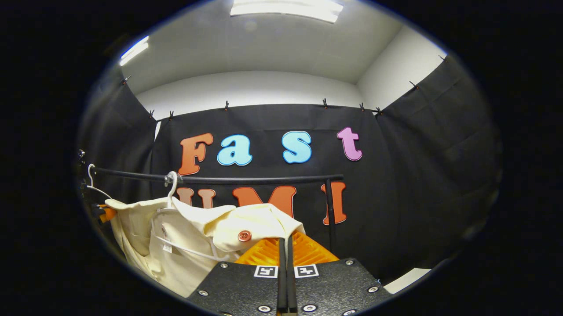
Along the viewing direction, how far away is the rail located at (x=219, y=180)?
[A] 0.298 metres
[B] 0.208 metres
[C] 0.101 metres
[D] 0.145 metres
A
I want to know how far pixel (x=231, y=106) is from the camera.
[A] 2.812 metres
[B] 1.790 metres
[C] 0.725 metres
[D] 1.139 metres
D
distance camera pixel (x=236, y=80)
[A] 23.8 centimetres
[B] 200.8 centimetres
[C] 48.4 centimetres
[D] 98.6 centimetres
B
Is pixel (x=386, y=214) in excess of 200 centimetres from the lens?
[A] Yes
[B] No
B
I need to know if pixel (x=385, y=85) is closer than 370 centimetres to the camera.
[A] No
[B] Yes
B
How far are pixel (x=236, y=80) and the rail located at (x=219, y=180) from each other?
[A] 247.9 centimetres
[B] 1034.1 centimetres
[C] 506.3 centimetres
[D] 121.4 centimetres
A
